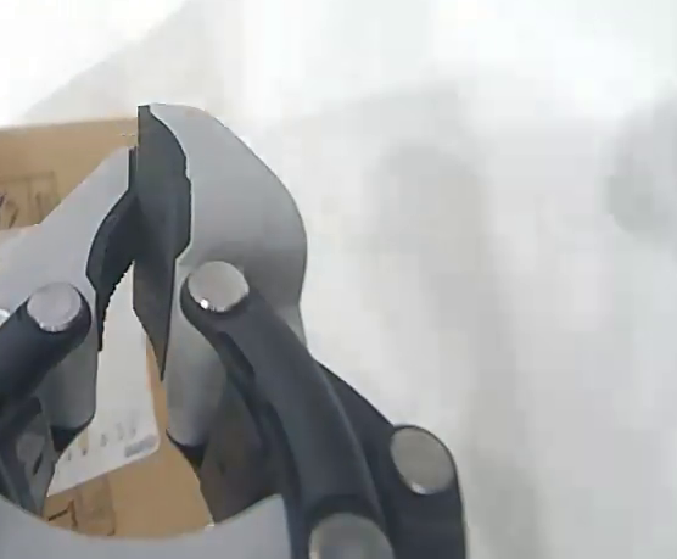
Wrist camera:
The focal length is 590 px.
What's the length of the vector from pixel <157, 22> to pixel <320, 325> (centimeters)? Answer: Straight line: 20.9 cm.
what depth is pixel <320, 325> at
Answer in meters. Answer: Depth: 0.325 m.
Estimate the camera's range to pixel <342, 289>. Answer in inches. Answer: The depth is 12.2 in.
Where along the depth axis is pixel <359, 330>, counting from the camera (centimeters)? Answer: Around 31.0 cm.
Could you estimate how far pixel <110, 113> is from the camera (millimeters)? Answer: I'd say 400 mm.
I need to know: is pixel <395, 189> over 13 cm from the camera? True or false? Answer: True.
